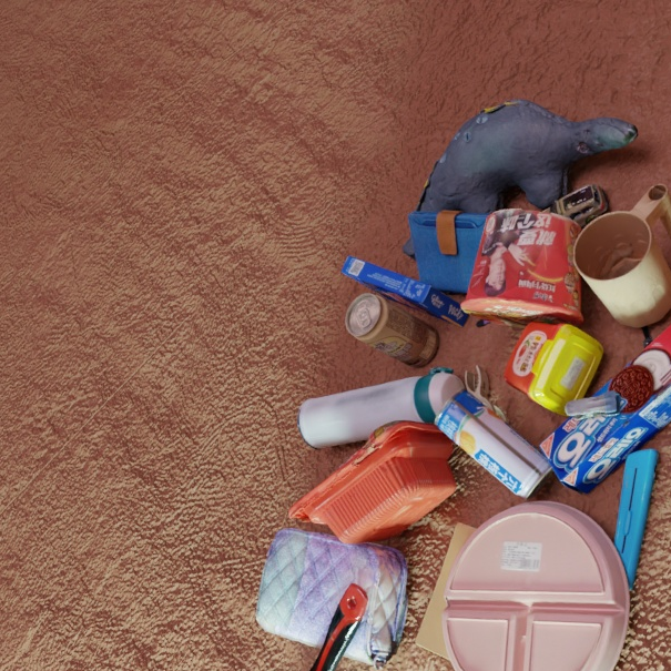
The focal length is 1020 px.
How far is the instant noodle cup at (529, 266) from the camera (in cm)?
113.0
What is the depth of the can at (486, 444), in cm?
111.4
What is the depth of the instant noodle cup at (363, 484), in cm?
115.7
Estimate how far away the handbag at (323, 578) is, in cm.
120.3
